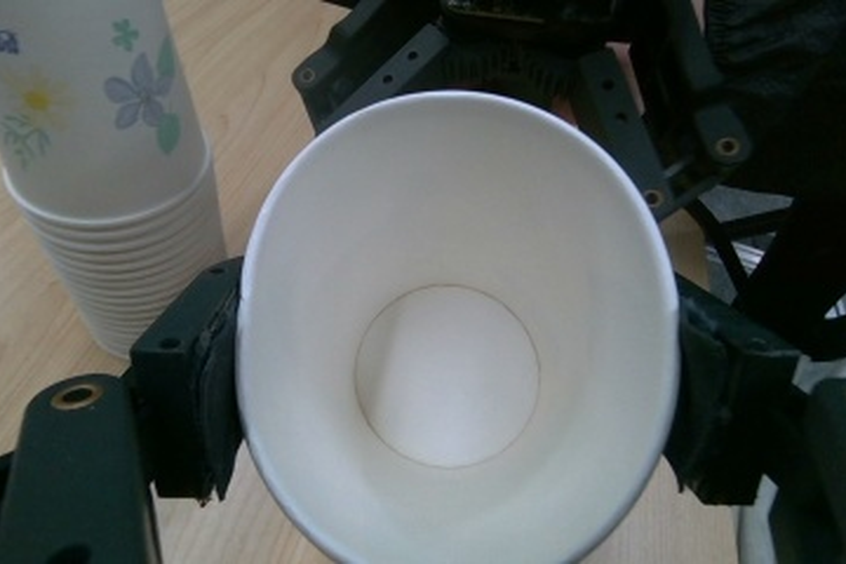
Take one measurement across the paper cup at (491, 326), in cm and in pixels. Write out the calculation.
Physical size ≈ 6.9 cm
Edge pixels: (240, 326), (675, 326)
Size in the image = 675 − 240 = 435 px
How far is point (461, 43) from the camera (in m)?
0.15
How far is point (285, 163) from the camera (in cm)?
34.7
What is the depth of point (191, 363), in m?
0.07
